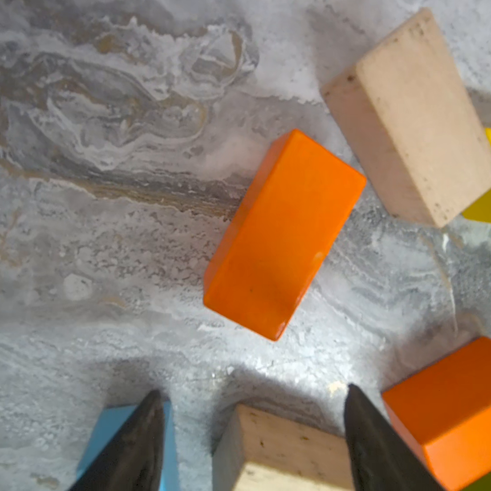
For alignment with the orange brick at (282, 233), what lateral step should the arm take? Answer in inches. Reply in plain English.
Should be 0.3 inches to the right.
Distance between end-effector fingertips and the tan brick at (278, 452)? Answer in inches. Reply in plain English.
The tan brick at (278, 452) is 1.5 inches away.
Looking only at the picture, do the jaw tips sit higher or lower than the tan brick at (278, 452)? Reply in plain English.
The jaw tips are higher in the picture.
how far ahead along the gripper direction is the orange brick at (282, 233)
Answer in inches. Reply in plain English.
Approximately 0.8 inches.
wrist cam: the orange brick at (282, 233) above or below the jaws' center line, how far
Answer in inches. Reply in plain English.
1.8 inches up in the tool frame.
